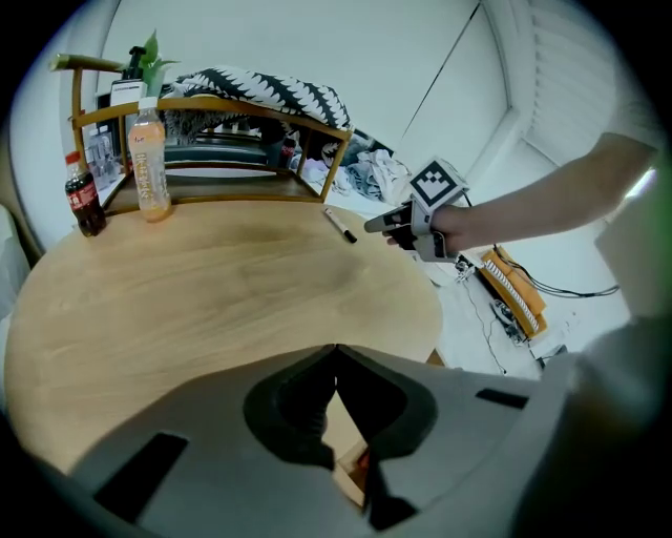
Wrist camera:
**Question:** Find the distance between the marker @ <341, 225> and the camera. Use m.
**Answer:** 0.426

**Question:** If you measured straight from the point at <369, 126> to the point at <387, 165> with a ruler, what would you get? Use m.
**Answer:** 0.301

